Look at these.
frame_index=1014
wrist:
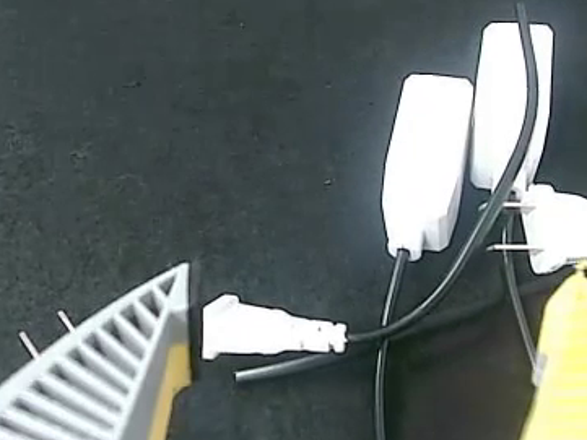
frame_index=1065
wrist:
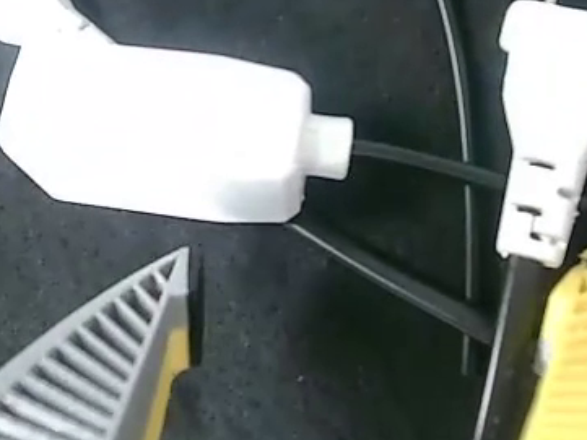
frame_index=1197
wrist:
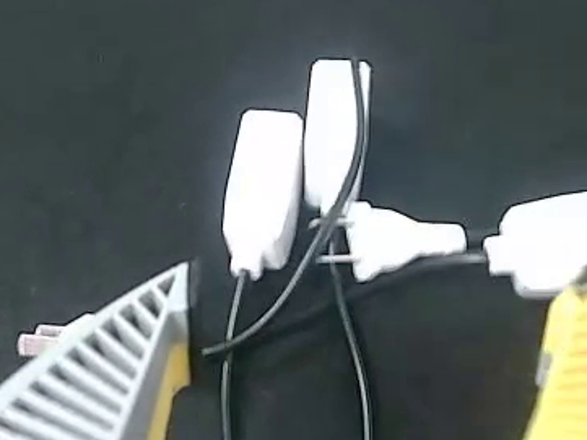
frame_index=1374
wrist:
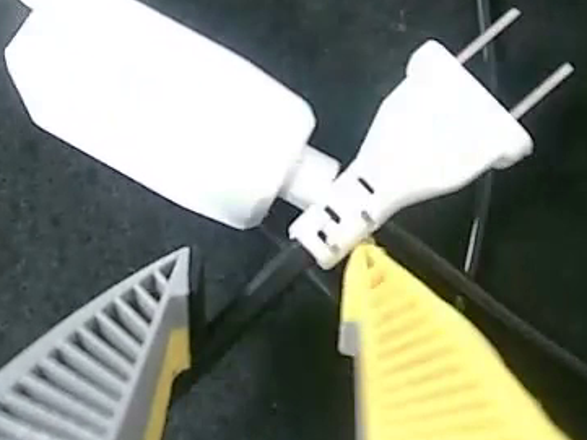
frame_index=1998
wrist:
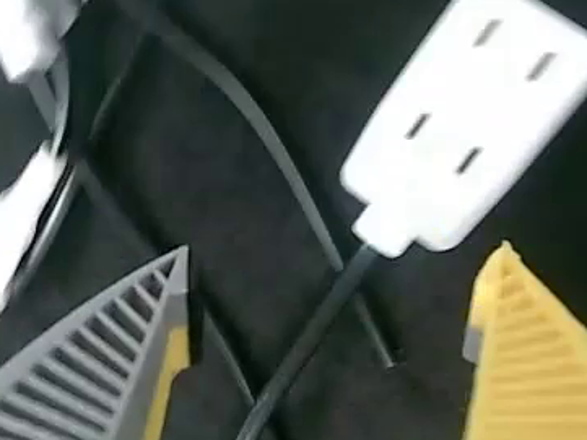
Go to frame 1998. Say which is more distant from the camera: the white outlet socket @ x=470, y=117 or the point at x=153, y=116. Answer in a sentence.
The point at x=153, y=116 is the farther one.
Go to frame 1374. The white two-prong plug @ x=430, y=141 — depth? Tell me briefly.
Roughly 118 millimeters.
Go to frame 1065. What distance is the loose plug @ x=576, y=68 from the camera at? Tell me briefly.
Depth: 118 millimeters.
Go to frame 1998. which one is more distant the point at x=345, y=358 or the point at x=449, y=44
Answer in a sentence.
I'd go with the point at x=345, y=358.
